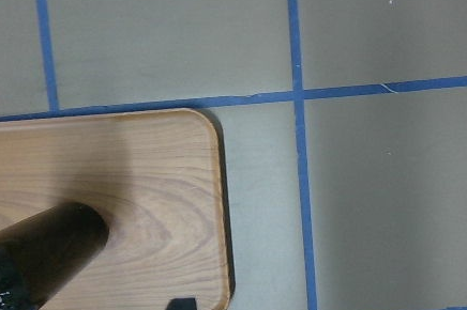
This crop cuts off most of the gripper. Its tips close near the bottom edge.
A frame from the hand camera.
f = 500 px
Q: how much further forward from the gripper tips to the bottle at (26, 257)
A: 19.0 cm
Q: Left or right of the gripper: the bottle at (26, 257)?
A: left
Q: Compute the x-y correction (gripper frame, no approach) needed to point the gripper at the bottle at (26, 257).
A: left 21.6 cm; down 5.5 cm
